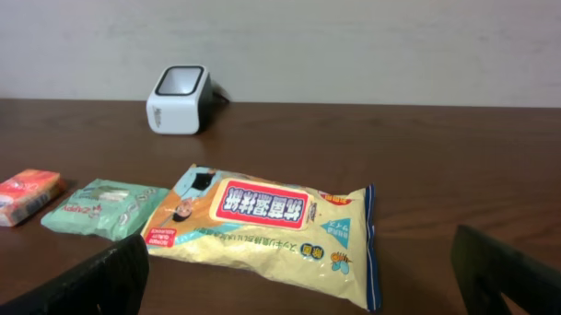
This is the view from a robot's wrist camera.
Looking from the camera, should the label 'the mint-green packet at [107, 209] is on the right of the yellow pack' be rejected?
yes
Would a left-to-right scan of this photo reach the mint-green packet at [107, 209] before the yellow pack?
yes
Which side of the image, left or right, is nearer to the orange packet at [28, 191]?
left
